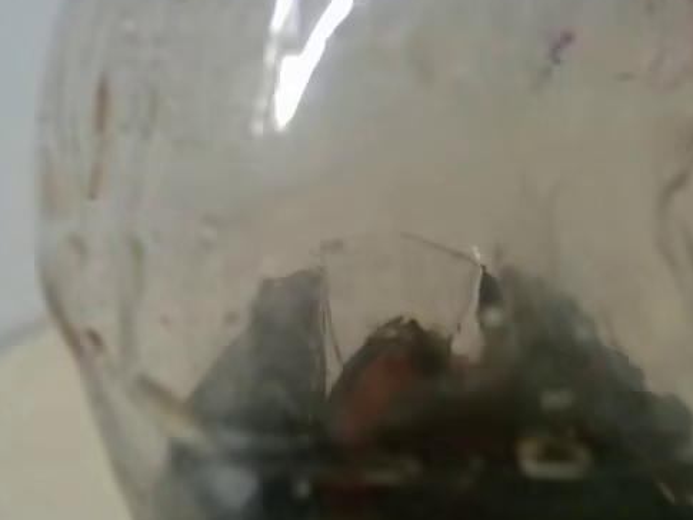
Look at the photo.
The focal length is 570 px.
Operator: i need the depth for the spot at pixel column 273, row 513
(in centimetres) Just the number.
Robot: 5.5
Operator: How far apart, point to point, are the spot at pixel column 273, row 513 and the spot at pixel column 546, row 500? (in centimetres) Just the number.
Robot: 2.6
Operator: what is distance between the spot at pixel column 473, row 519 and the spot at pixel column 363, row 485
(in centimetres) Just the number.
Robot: 1.1
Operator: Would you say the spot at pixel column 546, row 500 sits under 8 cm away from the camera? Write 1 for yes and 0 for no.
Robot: 1
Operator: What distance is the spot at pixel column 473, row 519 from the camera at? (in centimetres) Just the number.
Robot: 5.2
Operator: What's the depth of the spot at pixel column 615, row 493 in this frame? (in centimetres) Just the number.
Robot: 5.3
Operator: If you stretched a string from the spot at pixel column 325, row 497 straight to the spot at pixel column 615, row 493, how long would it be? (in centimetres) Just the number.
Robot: 2.7
